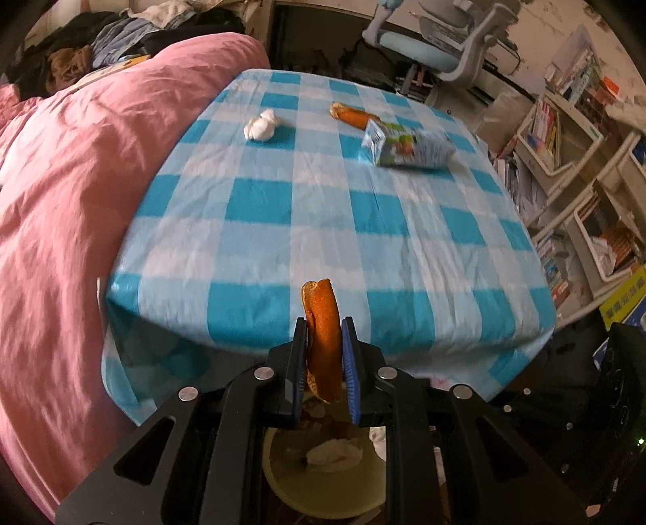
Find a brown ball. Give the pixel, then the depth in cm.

not visible

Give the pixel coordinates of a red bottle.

red bottle not found

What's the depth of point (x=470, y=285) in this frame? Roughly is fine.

21 centimeters

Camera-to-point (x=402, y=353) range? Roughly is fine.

18 centimeters

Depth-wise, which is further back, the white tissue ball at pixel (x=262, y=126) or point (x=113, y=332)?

the white tissue ball at pixel (x=262, y=126)

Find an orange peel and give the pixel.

(x=322, y=339)

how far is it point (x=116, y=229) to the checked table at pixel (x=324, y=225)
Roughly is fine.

18 centimeters

